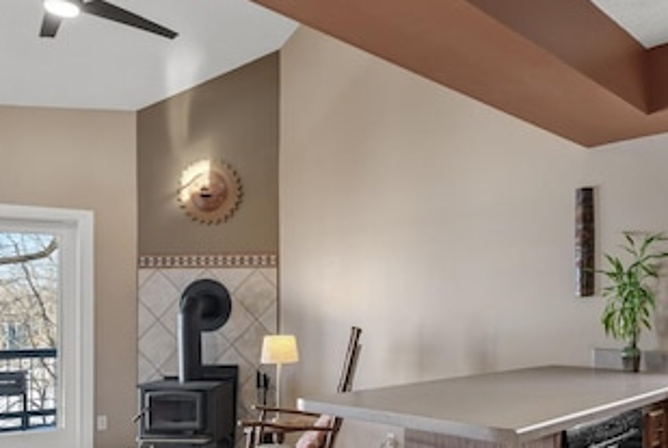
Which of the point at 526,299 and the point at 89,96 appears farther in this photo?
the point at 89,96

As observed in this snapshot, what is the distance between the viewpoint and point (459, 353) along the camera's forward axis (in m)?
4.06

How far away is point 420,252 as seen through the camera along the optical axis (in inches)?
173

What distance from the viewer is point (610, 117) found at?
2957 millimetres

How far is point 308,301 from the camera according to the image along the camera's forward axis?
5.33 meters

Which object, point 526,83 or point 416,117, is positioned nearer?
point 526,83

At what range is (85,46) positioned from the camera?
16.1 feet

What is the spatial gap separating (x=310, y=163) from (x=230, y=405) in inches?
84.8

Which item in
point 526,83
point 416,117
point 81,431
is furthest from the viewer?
point 81,431

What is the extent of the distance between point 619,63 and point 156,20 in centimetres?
333

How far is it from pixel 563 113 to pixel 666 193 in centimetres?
80

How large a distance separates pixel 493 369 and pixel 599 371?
0.87 m

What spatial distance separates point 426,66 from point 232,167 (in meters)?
3.65

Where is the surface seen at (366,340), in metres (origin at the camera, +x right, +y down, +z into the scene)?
(0.27, 0.91, 4.71)

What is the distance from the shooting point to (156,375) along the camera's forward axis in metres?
5.57

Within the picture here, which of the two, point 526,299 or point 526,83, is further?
point 526,299

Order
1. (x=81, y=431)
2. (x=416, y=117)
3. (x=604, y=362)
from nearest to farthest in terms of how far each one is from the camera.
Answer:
(x=604, y=362) → (x=416, y=117) → (x=81, y=431)

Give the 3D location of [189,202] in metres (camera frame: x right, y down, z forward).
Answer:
(-1.23, -0.15, 5.86)

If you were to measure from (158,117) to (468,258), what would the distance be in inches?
128

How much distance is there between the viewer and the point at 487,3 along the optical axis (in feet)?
6.68

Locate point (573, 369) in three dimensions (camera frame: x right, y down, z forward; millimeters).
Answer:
(1327, 798, 3189)

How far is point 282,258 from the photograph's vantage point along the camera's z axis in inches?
223

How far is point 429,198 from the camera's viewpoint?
173 inches
